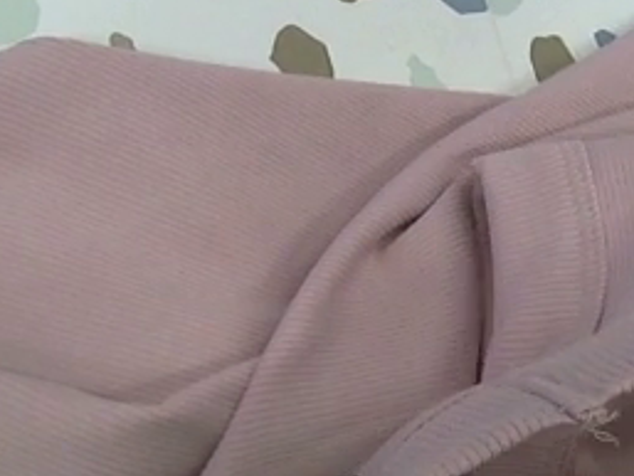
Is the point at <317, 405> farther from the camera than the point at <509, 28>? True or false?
False.

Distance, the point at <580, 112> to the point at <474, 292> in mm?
Roughly 56mm.

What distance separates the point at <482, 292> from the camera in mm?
Roughly 218mm.

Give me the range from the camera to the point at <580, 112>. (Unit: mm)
Roughly 238mm.

